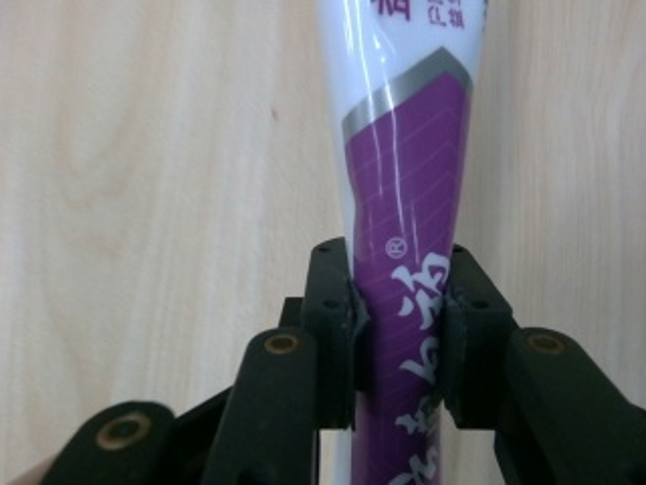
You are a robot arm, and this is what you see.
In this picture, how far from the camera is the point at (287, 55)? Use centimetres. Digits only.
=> 16.1
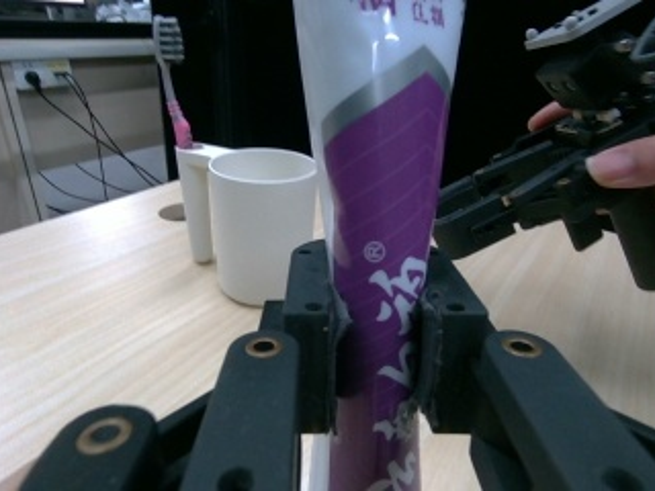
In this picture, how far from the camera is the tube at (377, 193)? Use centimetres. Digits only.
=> 7.7
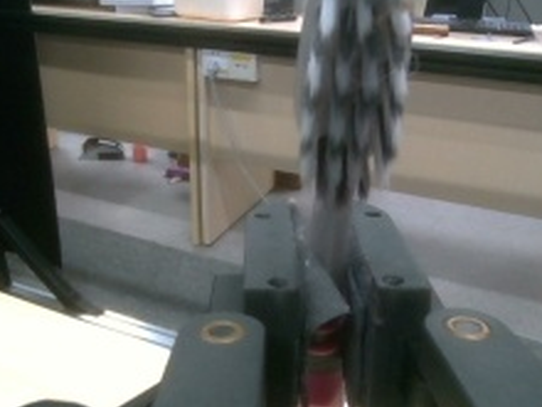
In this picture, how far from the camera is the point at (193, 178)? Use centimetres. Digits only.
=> 174.4
